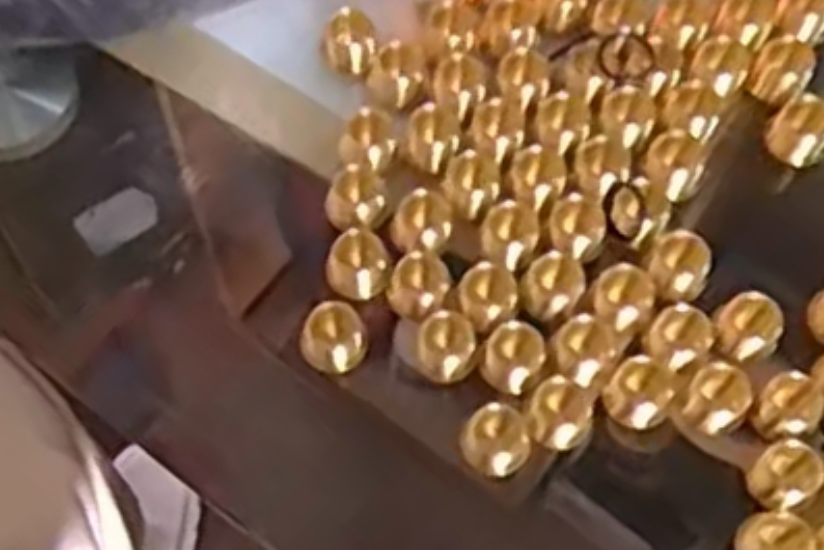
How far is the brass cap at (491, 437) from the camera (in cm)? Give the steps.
Edge pixels: (496, 402), (496, 481)
Real span ≈ 2.5 cm
Span in pixels = 481 - 402 = 79 px
Focal length ≈ 1210 px
Depth = focal length · real span / span in pixels = 1210 · 2.5 / 79 = 38.3 cm
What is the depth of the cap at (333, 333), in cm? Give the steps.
Edge pixels: (333, 299), (333, 377)
Real span ≈ 2.5 cm
Span in pixels = 377 - 299 = 78 px
Depth = focal length · real span / span in pixels = 1210 · 2.5 / 78 = 38.8 cm
